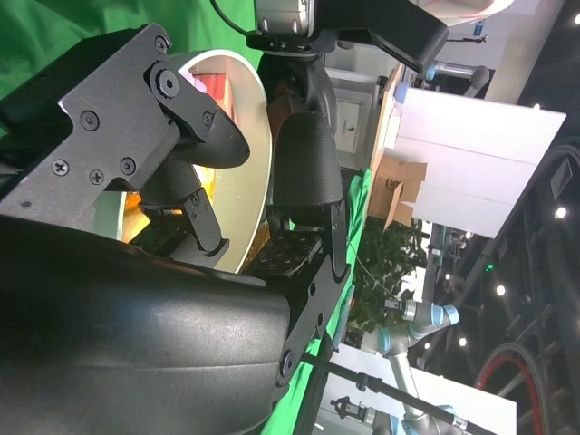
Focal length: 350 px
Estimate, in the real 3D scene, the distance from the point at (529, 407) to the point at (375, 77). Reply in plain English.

Between the point at (529, 407) and the point at (375, 77), the distance is 12.6 feet.

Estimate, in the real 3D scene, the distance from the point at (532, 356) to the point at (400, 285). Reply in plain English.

Between the point at (532, 356) and the point at (400, 285), the distance is 5.3 feet.

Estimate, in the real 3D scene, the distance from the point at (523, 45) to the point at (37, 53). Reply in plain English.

Between the point at (523, 45) and the point at (37, 53), the distance is 17.3 feet.

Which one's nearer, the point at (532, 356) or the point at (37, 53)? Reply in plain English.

The nearer to the camera, of the point at (532, 356) and the point at (37, 53), is the point at (37, 53).

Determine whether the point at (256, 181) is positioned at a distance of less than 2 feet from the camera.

yes

